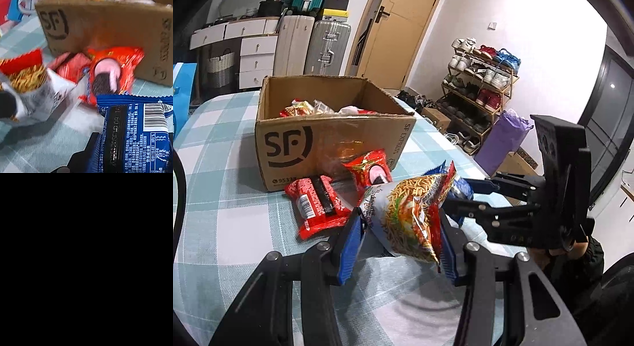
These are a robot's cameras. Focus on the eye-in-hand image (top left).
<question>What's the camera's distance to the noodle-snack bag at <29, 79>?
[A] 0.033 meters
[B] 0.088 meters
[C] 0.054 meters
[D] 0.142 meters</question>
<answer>D</answer>
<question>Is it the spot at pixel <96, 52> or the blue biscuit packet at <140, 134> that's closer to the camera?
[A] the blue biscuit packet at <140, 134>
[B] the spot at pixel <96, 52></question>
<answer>A</answer>
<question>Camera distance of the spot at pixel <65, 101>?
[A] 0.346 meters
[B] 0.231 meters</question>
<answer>B</answer>
